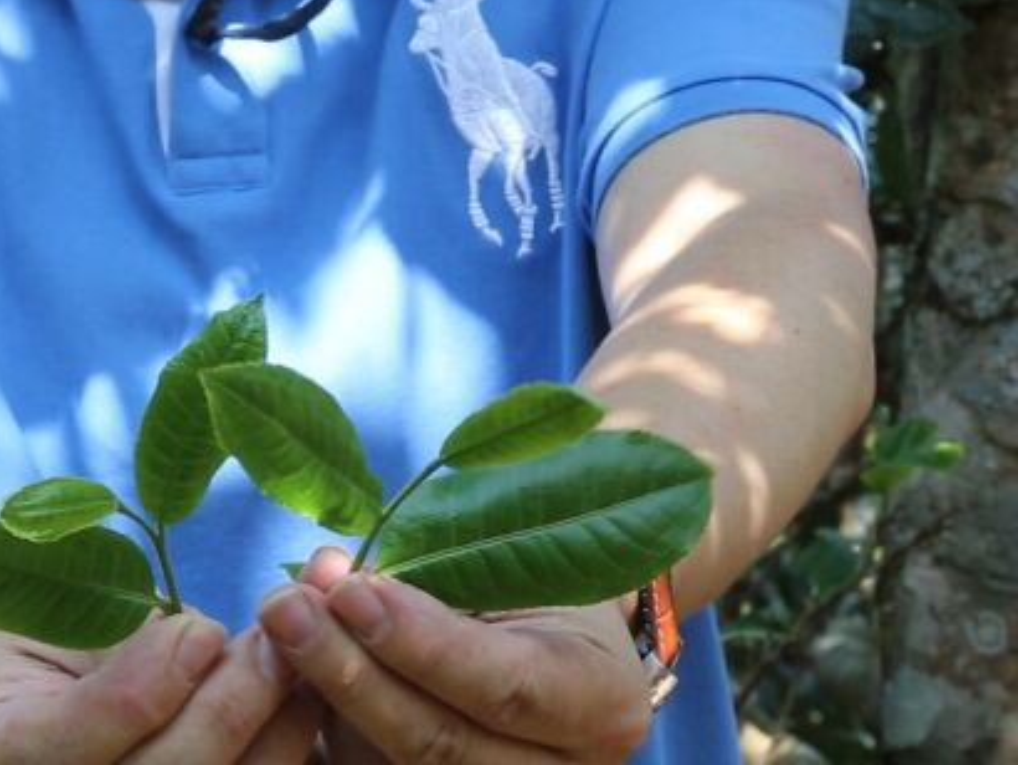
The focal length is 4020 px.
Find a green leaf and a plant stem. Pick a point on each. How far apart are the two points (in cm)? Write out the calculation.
Green leaf: pixel (552, 525), depth ≈ 111.1 cm
Plant stem: pixel (160, 557), depth ≈ 112.3 cm
Difference in the image plane ≈ 10.9 cm
Depth difference = 112.3 - 111.1 = 1.2 cm
Straight-line distance = √(difference in the image plane² + depth difference²) = √(10.9² + 1.2²) = 11.0 cm
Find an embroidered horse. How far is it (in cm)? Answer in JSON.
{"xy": [487, 93], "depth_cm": 149.0}
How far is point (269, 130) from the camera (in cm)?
148.9
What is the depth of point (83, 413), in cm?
145.4
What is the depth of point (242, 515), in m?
1.446
